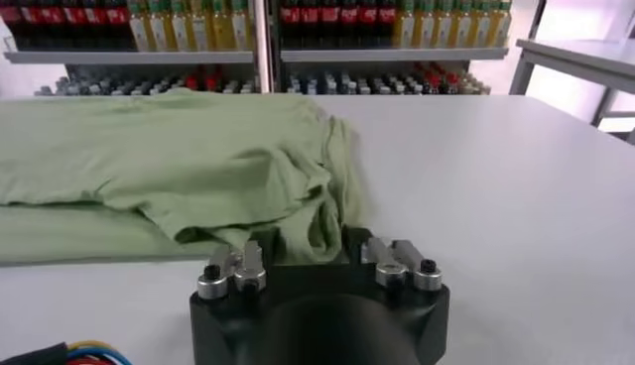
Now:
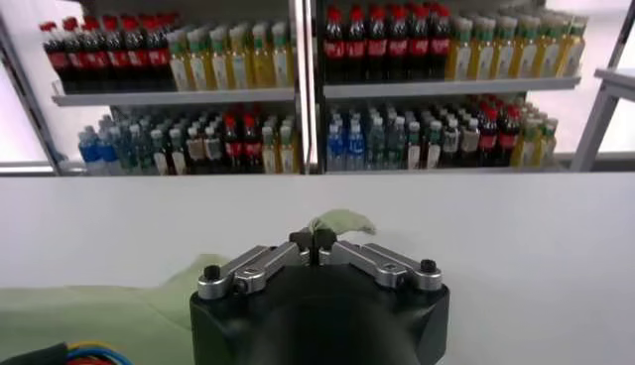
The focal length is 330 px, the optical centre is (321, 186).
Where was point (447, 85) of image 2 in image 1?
[395, 52]
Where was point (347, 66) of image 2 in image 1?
[303, 32]
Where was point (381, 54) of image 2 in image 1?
[333, 20]
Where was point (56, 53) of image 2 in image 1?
[7, 7]
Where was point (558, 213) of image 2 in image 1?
[436, 115]
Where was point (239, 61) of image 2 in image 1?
[199, 23]
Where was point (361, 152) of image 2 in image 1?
hidden
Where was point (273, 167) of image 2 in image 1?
hidden
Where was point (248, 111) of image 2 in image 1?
[209, 75]
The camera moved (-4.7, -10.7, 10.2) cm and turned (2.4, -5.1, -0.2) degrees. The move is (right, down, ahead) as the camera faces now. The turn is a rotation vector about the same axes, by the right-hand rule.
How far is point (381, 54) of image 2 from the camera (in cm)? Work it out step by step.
Match in image 1: (333, 20)
Lens distortion: small
With the camera's turn undone = (333, 20) rotated by (-2.4, 5.1, 0.2) degrees = (363, 36)
Shift in x = 363 - 381 = -18 px
Pixels from centre = 363 - 321 = 42 px
Depth = (focal length * move right - pixels from centre * move ahead) / shift = (330 * (-4.7) - 42 * 10.2) / (-18) = (-1551 - 428.4) / (-18) = -1979.4 / (-18) = 110.0 cm
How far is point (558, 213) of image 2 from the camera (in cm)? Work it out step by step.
Match in image 1: (436, 115)
Lens distortion: small
With the camera's turn undone = (436, 115) rotated by (-2.4, 5.1, 0.2) degrees = (469, 128)
Shift in x = 469 - 558 = -89 px
Pixels from centre = 469 - 321 = 148 px
Depth = (focal length * move right - pixels from centre * move ahead) / shift = (330 * (-4.7) - 148 * 10.2) / (-89) = (-1551 - 1509.6) / (-89) = -3060.6 / (-89) = 34.4 cm
